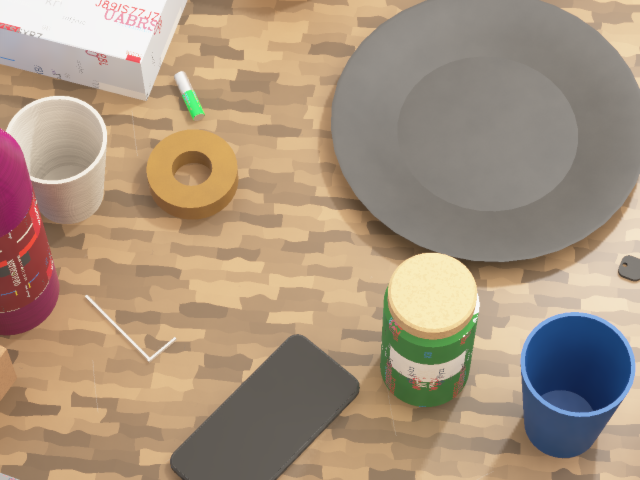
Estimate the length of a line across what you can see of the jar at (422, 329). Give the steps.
Actual span ~ 6.6 cm
Endpoints: (382, 327), (475, 332)
Apparent span = sqrt((475 - 382)**2 + (332 - 327)**2) = 93 px
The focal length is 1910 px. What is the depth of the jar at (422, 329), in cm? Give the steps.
Depth = focal length * actual span / apparent span = 1910 * 6.6 / 93 = 135.5 cm
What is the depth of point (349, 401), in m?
1.422
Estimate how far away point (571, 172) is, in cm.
151.6
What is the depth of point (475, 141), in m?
1.531
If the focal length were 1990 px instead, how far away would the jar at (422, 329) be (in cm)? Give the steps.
Depth = focal length * actual span / apparent span = 1990 * 6.6 / 93 = 141.2 cm
